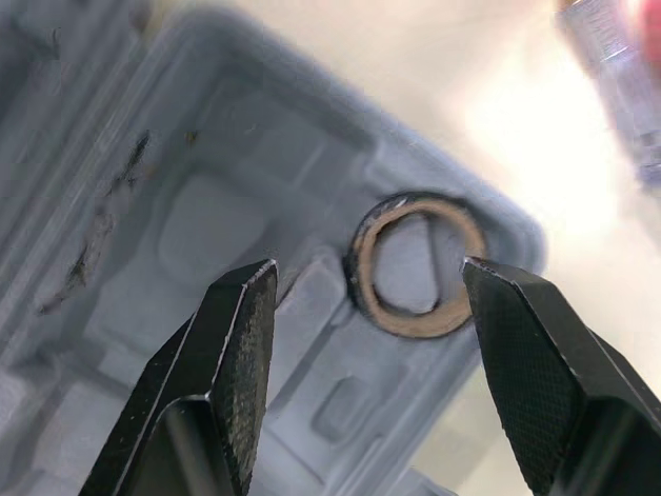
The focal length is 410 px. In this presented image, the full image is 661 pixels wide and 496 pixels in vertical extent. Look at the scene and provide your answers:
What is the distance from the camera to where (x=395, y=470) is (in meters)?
0.131

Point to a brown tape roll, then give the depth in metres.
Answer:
[420, 263], 0.121 metres

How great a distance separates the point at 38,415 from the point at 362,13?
6.06 inches

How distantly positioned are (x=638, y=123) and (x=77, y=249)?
168 millimetres

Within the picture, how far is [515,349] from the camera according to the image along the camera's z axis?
0.241 feet

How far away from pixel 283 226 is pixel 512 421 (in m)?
0.075

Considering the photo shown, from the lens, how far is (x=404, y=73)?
0.390 ft

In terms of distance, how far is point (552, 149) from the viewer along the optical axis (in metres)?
0.124

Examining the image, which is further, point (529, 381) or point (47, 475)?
point (47, 475)

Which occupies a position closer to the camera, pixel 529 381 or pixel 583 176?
pixel 529 381

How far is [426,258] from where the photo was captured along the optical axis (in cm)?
12.1

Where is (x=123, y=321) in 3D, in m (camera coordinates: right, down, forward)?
(-0.062, 0.022, 0.123)

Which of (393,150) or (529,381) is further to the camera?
(393,150)

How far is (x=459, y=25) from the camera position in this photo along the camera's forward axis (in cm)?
11.9

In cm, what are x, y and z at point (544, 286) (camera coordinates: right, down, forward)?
(3.9, 0.7, 7.5)

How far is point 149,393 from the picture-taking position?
60 millimetres

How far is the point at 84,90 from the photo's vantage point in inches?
4.06

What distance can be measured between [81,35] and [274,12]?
49 millimetres
